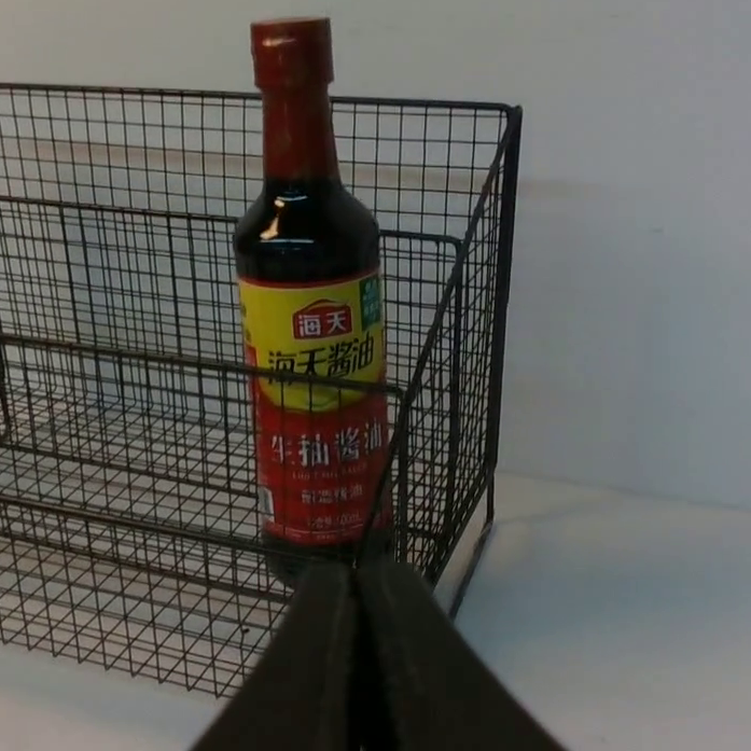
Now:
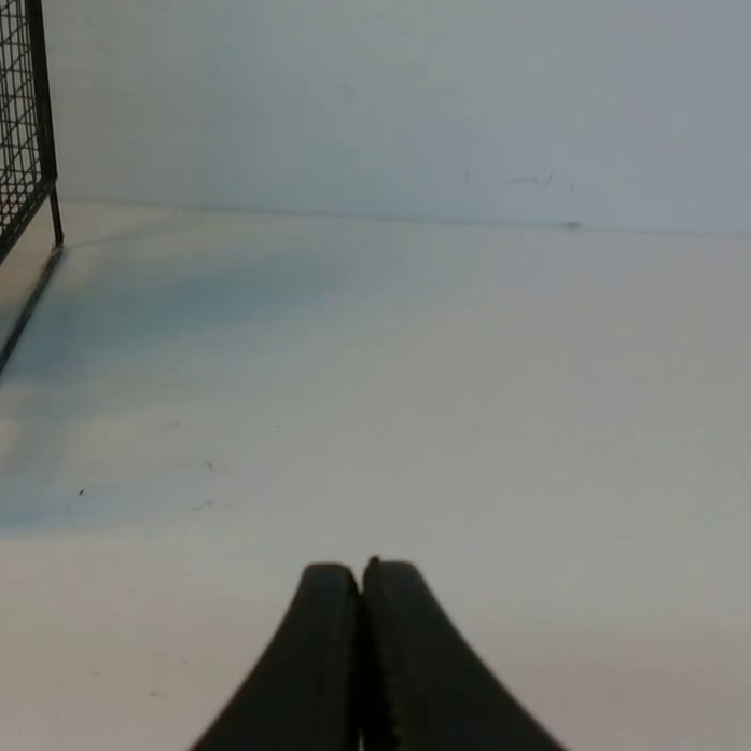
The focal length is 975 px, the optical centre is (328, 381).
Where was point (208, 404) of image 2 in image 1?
[633, 717]
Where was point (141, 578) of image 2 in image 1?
out of view
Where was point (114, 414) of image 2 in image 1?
[542, 711]
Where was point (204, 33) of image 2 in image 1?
[644, 343]
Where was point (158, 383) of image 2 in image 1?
[584, 684]
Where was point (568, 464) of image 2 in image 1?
out of view
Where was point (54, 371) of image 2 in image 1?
[485, 654]
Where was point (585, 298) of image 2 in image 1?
out of view
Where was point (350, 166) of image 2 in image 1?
out of view
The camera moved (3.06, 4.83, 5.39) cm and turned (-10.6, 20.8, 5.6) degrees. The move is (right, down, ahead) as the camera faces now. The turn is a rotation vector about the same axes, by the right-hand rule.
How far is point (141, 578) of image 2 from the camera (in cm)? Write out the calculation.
Match in image 1: out of view, so can't triangulate
Depth ≈ 34.6 cm
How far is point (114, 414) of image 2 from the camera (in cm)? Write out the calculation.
Match in image 1: (542, 711)
Lens distortion: small
Without the rotation = (542, 711) rotated by (10.6, -20.8, -5.6) degrees = (203, 511)
Shift in y = 511 - 414 = 97 px
Pixels from centre = 511 - 381 = 130 px
Depth = (focal length · move down - pixels from centre · move ahead) / shift = (975 · 4.83 - 130 · 5.39) / 97 = (4709.25 - 700.7) / 97 = 4008.55 / 97 = 41.3 cm
